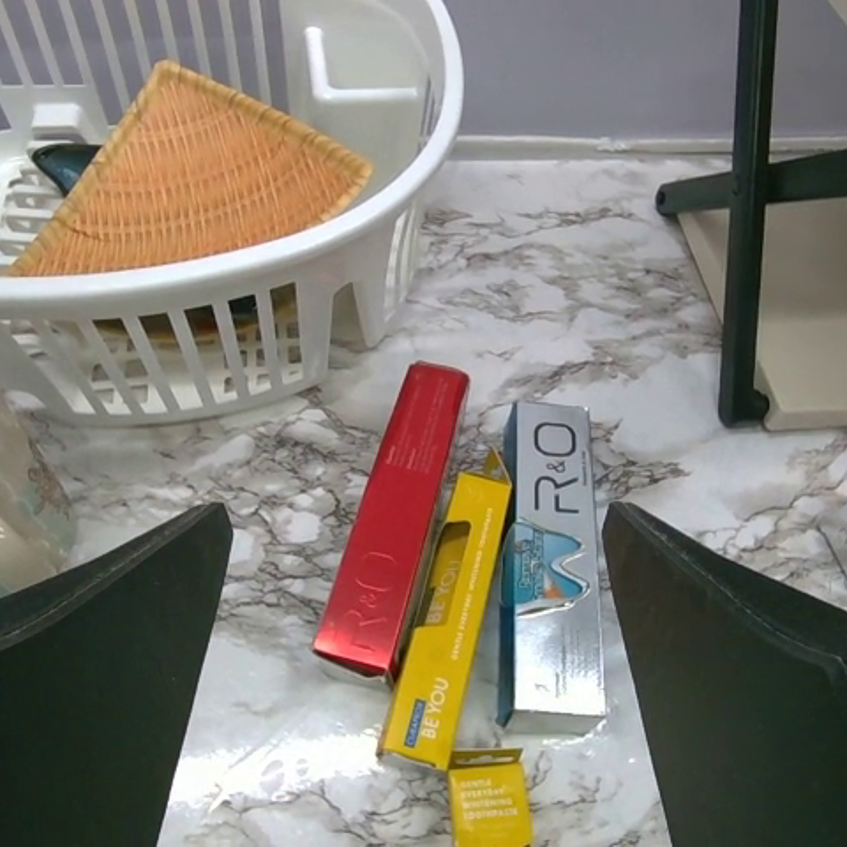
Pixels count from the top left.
**Question:** How far apart are the silver carton near column 549, row 565 and the yellow carton near column 450, row 611 in real space, point to point, in centimetres? Tell me briefly.
**Answer:** ~6.1 cm

**Question:** Not the length, the width: how wide is the red carton near column 394, row 521, in centimetres? Answer in a sentence.
**Answer:** That'd be about 4.5 cm.

